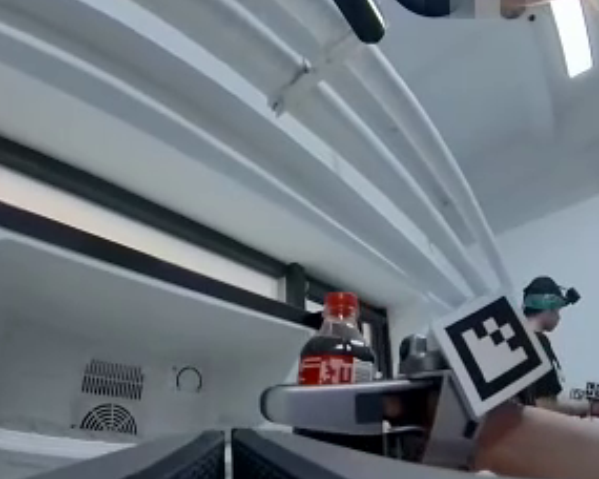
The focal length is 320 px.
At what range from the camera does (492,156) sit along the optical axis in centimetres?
297.3

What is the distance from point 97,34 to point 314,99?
694 millimetres

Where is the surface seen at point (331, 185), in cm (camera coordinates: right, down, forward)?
(14.1, -23.6, 142.2)

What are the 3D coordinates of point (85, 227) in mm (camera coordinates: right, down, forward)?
(-685, -48, 870)

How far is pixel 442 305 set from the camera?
2506 mm

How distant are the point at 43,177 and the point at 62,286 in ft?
2.778

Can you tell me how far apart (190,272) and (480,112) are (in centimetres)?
298.9

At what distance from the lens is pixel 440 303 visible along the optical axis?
248.8cm

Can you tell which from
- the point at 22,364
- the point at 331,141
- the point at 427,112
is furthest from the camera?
the point at 427,112

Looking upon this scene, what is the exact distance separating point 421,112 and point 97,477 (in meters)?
1.254

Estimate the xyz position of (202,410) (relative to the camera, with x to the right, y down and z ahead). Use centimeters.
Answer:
(-14.3, 27.3, 44.2)

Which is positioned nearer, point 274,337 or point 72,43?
point 274,337

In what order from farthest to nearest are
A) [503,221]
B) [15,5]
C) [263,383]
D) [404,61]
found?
[503,221], [404,61], [15,5], [263,383]

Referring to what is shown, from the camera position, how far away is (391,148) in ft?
4.157

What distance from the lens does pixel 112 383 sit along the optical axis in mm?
353

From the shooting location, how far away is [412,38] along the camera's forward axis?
1999mm

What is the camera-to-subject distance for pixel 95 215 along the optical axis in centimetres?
91.5

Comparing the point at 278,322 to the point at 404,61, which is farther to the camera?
the point at 404,61

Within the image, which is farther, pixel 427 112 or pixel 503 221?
pixel 503 221

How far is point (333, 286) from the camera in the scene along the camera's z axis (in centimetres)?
178.0

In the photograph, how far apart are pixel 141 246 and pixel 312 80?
30.85 inches

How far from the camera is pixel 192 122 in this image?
3.228 ft

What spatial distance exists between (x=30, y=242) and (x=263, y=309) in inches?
9.60
